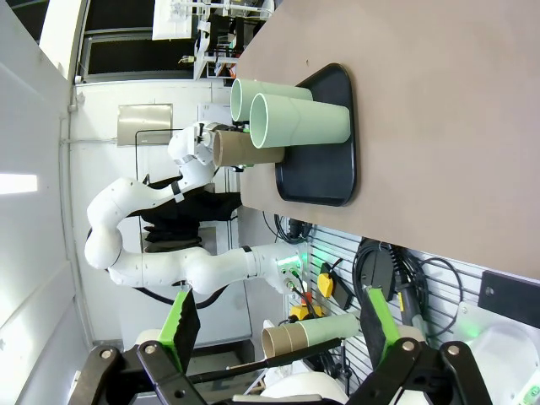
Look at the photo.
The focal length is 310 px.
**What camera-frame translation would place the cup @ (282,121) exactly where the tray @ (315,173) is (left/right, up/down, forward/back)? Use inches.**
right by 3.0, down by 2.1, forward by 7.4

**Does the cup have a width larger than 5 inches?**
no

